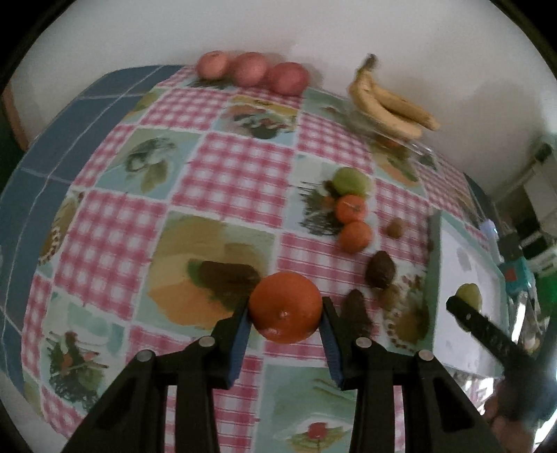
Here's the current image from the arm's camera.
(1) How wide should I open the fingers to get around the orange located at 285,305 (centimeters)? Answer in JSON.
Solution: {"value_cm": 3.7}
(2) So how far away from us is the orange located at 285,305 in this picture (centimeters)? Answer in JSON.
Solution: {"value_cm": 9.8}
